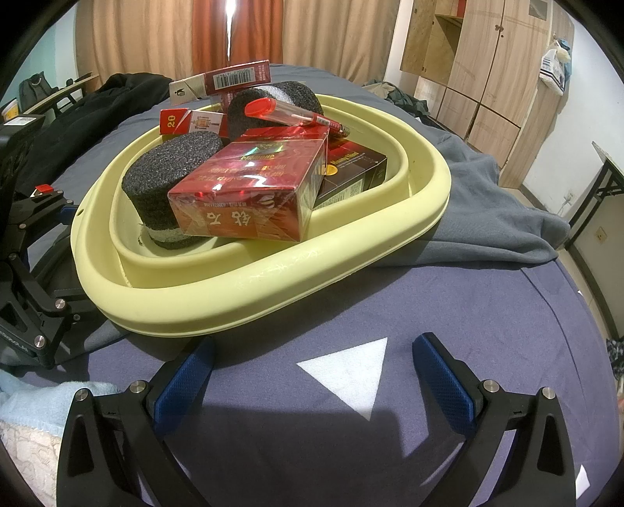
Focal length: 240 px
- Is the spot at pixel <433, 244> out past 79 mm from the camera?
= Yep
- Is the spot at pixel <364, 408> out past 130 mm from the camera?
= Nope
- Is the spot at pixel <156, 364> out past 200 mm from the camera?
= Nope
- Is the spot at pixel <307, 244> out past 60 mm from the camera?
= Yep
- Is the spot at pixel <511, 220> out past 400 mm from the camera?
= Nope
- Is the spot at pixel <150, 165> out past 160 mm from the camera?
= Nope
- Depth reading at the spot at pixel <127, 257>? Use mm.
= 95
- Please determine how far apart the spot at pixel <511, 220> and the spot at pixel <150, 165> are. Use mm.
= 278
